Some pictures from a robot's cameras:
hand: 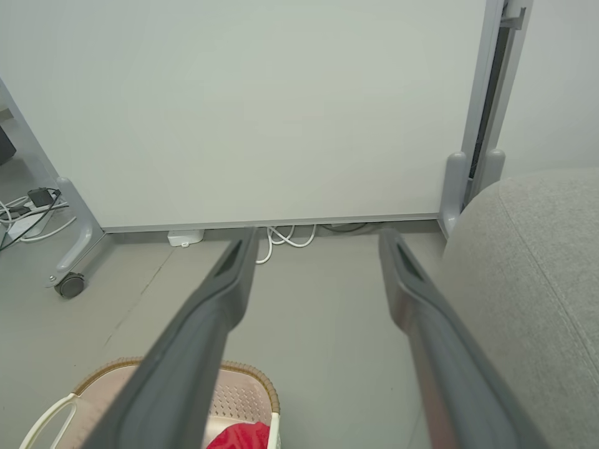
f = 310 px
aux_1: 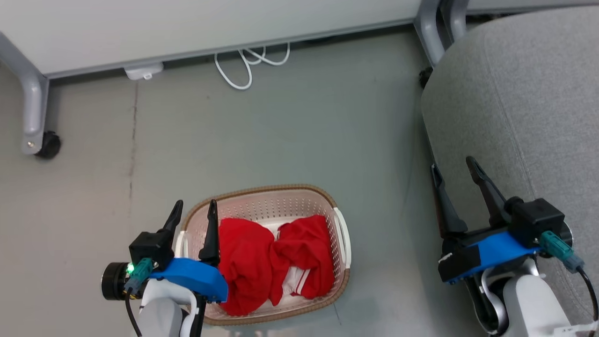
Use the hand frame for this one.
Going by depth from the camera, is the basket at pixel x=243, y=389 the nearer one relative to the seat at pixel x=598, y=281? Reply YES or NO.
NO
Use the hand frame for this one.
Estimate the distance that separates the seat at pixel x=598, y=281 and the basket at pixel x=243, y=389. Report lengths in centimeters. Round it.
Around 42 centimeters
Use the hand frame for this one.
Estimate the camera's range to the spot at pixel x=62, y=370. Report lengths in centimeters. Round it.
Around 63 centimeters
